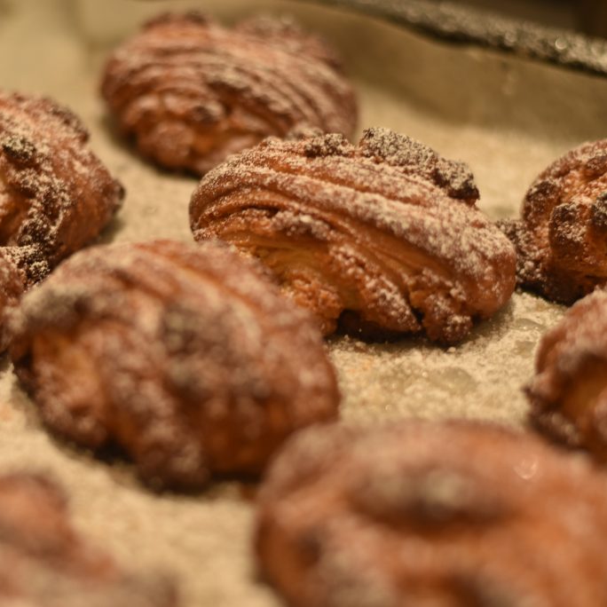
Input: Depth reading at the golden brown crust at x=364, y=232? Use cm. Format: JSON
Output: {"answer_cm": 37.9}
Input: Next: overall length of the golden brown crust at x=364, y=232. Use cm. Format: JSON
Output: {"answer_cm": 9.3}
Input: How far from the camera would you say the blurred pastry in foreground at x=171, y=361 is? Use cm. Format: JSON
Output: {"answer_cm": 32.8}
